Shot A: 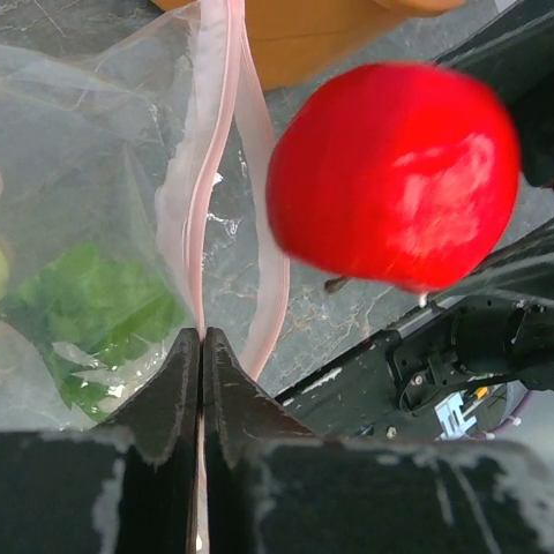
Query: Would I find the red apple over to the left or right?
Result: Right.
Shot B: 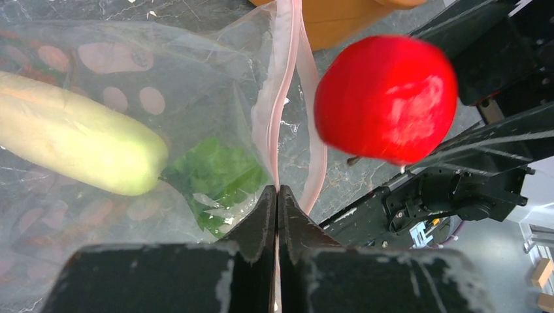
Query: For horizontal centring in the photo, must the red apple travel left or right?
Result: Left.
